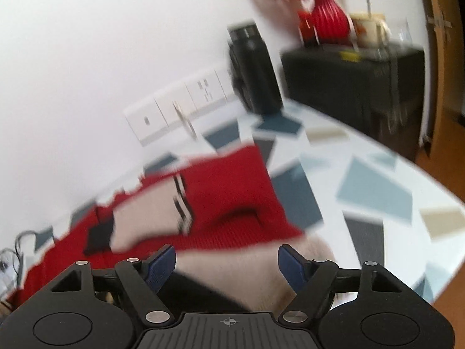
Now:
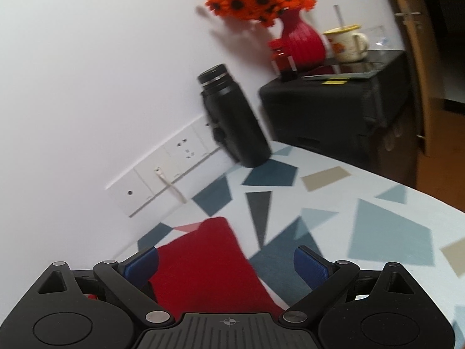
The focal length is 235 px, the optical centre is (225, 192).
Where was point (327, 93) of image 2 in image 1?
[341, 66]
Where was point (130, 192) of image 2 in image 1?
[146, 119]
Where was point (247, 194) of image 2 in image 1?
[254, 138]
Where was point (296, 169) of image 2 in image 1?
[302, 124]
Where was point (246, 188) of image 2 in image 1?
[253, 132]
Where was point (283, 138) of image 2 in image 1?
[296, 96]
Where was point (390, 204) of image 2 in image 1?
[380, 169]
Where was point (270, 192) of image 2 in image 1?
[274, 140]
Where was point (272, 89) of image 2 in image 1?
[294, 53]
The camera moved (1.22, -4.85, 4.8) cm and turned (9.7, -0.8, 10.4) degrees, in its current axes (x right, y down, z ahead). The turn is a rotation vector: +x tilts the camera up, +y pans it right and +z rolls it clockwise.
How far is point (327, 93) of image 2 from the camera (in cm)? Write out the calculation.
Same point in image 1: (341, 66)
Lens distortion: too large to triangulate
Depth ≈ 36.5 cm
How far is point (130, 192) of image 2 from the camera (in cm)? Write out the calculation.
Same point in image 1: (146, 119)
Lens distortion: too large to triangulate
Depth ≈ 52.0 cm
